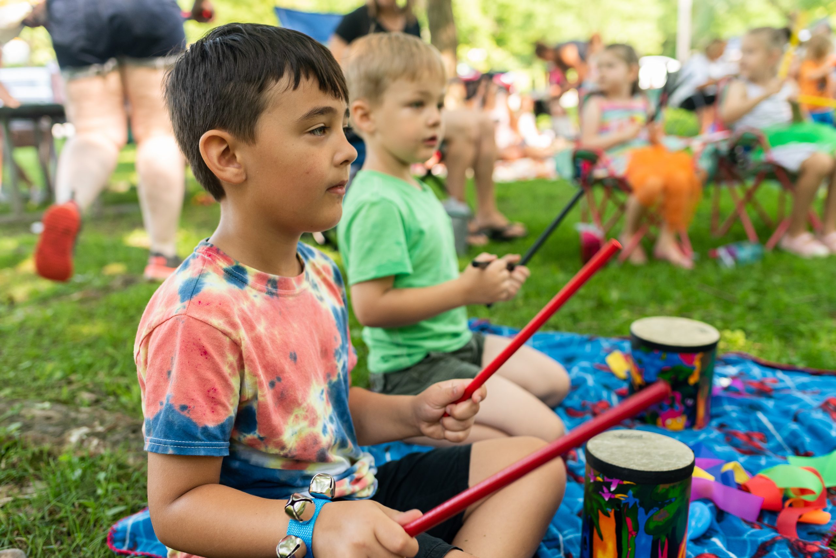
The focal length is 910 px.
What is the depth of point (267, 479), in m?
1.030
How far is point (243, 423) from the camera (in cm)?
99.8
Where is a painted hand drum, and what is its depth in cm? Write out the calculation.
Location: (676, 367)
Edge pixels: (664, 316), (687, 428)
Apparent size = √((687 − 664)² + (428 − 316)²) = 114 px
True size ≈ 18.6 cm
Depth = focal length × true size / apparent size = 910 × 18.6 / 114 = 148.5 cm
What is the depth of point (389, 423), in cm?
116.8
